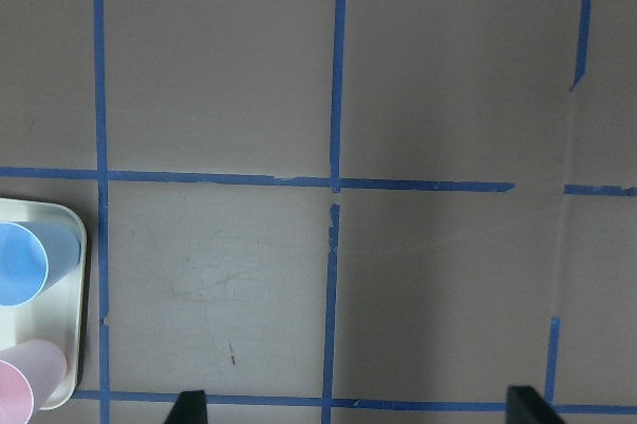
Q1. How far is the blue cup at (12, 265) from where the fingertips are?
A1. 44.6 cm in a straight line.

